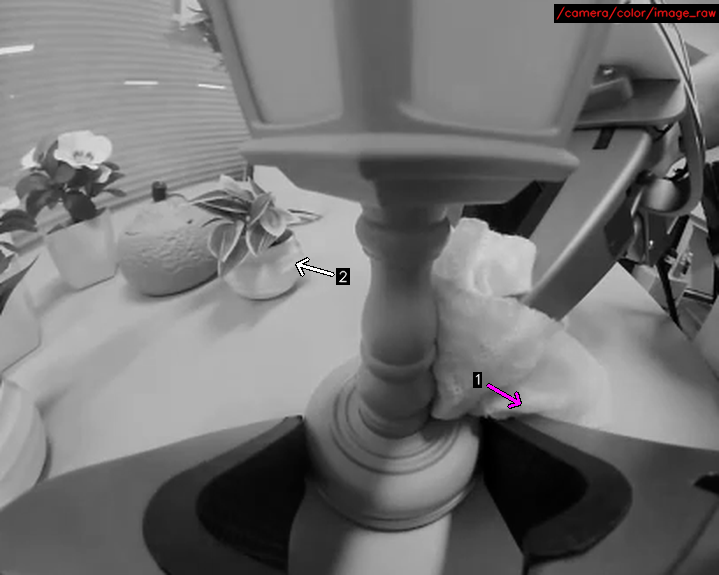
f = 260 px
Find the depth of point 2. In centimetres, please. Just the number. 19.5
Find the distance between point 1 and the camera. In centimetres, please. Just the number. 6.8
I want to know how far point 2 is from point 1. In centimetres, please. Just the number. 16.6
